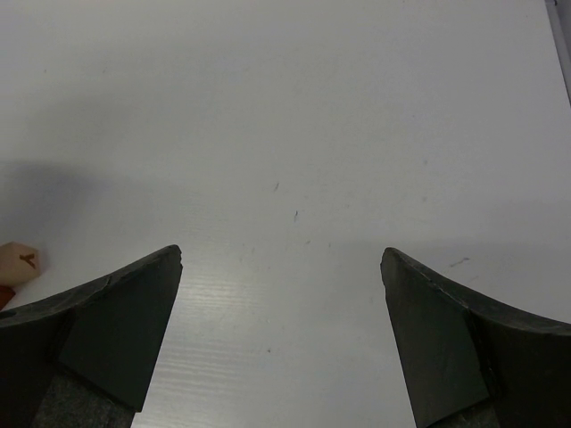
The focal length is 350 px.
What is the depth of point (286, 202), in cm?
33.8
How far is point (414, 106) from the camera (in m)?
0.364
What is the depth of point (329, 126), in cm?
36.5
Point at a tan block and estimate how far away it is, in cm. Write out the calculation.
Pixel: (19, 259)
Opposite edges: (20, 243), (20, 283)
Size in the image = 283 − 243 = 40 px
Real size ≈ 3.8 cm
Depth = focal length × real size / size in the image = 350 × 3.8 / 40 = 33.2 cm
